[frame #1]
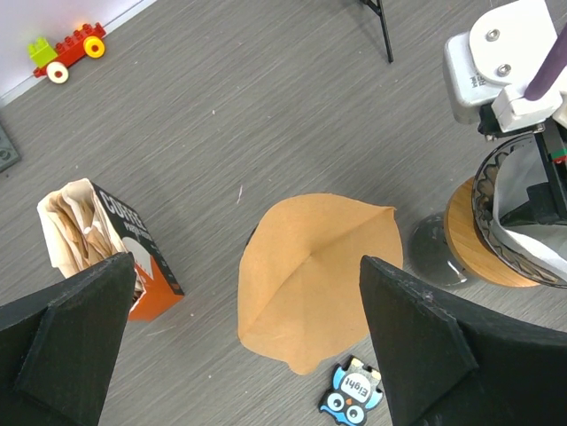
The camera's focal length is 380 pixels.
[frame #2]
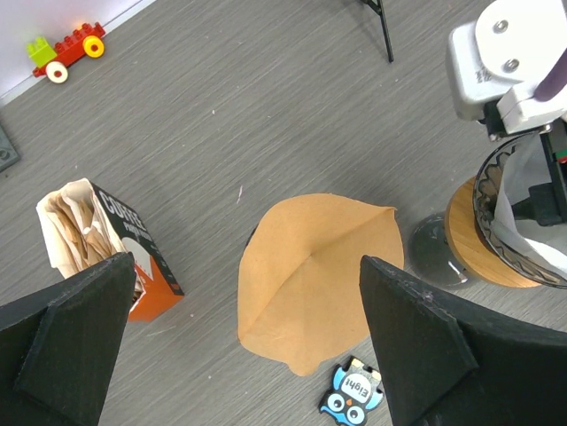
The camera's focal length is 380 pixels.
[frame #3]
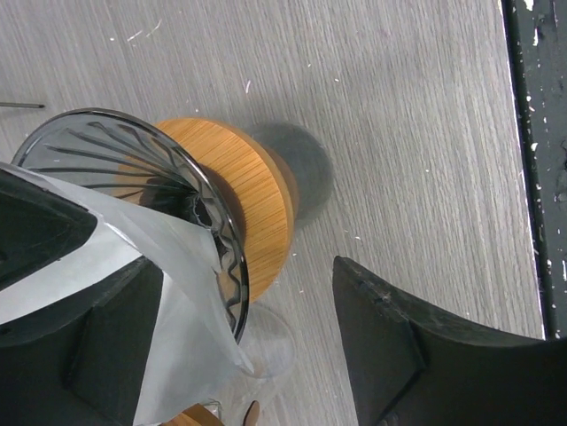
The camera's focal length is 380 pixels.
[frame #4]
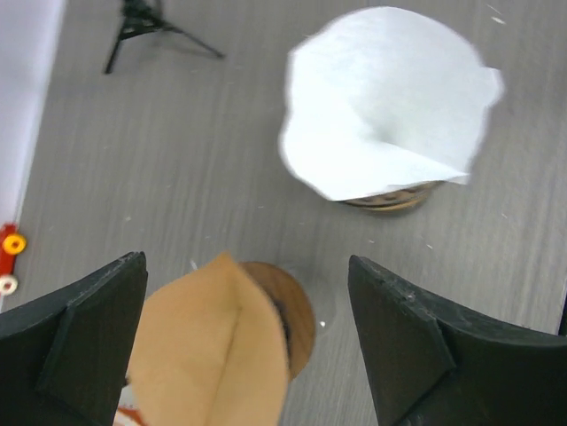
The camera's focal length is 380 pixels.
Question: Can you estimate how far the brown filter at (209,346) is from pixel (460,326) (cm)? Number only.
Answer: 21.2

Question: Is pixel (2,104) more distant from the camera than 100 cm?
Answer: no

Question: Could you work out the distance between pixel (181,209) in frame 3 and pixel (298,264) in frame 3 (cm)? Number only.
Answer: 17.2

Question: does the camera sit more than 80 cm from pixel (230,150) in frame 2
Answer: no

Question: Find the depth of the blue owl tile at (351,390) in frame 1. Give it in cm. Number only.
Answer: 41.4

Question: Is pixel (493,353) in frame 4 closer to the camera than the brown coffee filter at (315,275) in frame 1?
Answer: yes

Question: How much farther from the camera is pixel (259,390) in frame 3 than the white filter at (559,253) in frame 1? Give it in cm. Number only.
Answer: 13.3

